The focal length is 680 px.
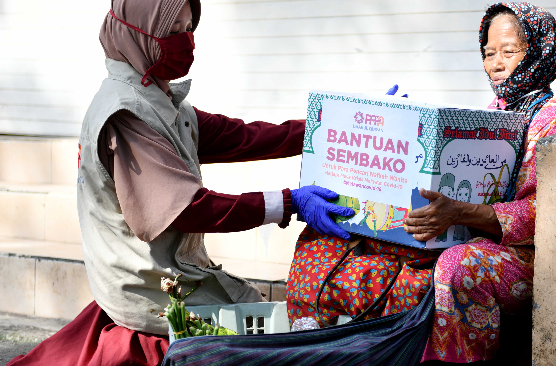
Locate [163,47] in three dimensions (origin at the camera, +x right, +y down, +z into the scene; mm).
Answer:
(-446, -527, 2649)

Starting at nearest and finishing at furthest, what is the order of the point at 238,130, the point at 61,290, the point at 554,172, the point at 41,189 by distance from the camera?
the point at 554,172 → the point at 238,130 → the point at 61,290 → the point at 41,189

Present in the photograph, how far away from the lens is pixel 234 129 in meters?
3.20

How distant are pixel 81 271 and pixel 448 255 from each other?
239 cm

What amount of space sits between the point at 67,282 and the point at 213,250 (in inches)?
38.8

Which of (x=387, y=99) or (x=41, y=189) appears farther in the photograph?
(x=41, y=189)

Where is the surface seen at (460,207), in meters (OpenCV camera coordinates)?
(0.67, 0.09, 2.47)

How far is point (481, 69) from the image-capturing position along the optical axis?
4.27m

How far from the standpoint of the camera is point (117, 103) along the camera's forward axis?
2.53 meters

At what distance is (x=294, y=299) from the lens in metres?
2.73

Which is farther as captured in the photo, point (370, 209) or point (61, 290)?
point (61, 290)

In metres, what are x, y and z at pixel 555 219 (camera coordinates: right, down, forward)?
(1.02, 0.13, 2.43)

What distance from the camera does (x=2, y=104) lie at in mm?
6320

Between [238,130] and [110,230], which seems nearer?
[110,230]

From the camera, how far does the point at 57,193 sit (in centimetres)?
498

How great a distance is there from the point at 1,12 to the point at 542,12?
5142mm

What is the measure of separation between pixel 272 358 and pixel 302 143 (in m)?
1.40

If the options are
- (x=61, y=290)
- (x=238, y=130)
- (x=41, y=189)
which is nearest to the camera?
(x=238, y=130)

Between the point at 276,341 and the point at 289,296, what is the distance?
60cm

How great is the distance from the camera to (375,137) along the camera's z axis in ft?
8.26

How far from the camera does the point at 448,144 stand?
7.78 ft

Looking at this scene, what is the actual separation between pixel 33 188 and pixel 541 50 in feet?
13.2

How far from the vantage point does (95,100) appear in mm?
2673
